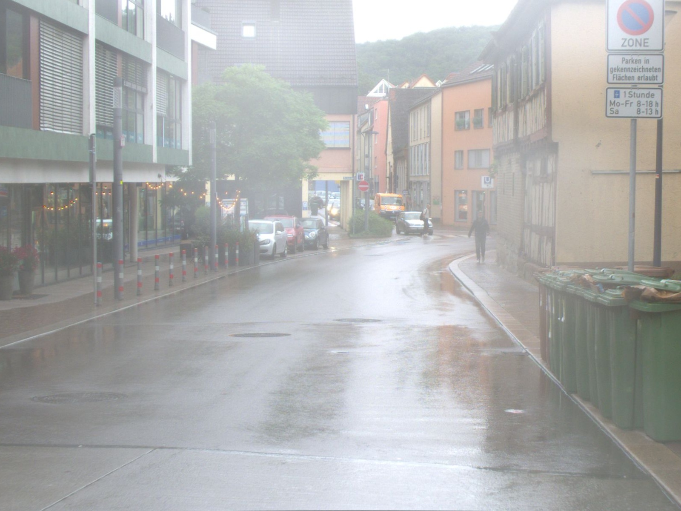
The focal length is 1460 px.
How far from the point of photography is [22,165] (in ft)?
90.7

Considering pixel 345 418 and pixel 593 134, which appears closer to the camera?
pixel 345 418

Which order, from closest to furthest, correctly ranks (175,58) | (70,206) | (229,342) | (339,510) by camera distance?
1. (339,510)
2. (229,342)
3. (70,206)
4. (175,58)

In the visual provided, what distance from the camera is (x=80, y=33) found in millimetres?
31777

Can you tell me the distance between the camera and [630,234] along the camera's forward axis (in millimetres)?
30036

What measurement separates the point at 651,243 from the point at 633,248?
1.32ft

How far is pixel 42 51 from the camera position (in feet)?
94.4

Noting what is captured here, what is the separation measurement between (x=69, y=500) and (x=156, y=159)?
32431mm

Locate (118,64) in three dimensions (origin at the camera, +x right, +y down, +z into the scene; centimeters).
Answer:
(-547, -469, 3598)

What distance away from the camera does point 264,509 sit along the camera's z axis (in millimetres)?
8060

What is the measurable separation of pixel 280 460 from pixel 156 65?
32.6 metres

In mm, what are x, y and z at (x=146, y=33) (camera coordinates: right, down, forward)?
(-5315, -6064, 40033)

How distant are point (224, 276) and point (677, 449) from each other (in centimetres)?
3199

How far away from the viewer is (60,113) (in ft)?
98.9

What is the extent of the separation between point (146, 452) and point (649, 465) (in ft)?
11.2

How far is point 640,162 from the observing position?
30.0 meters

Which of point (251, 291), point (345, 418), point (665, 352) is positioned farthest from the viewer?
point (251, 291)

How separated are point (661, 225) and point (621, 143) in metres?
1.85

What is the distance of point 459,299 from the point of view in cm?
1533

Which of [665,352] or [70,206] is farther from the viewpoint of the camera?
[70,206]

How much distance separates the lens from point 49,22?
1153 inches

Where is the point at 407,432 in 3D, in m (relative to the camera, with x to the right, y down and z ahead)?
(0.52, 1.36, 11.28)

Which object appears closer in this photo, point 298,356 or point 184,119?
point 298,356
